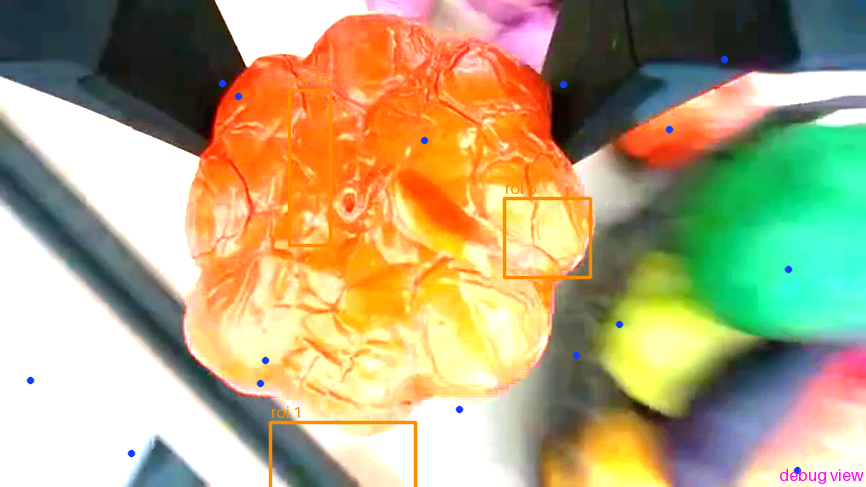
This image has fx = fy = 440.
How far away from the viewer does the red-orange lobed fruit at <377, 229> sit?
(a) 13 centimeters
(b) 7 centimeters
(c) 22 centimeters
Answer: b
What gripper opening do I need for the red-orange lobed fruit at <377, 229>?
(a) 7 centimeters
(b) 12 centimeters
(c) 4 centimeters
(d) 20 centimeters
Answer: a
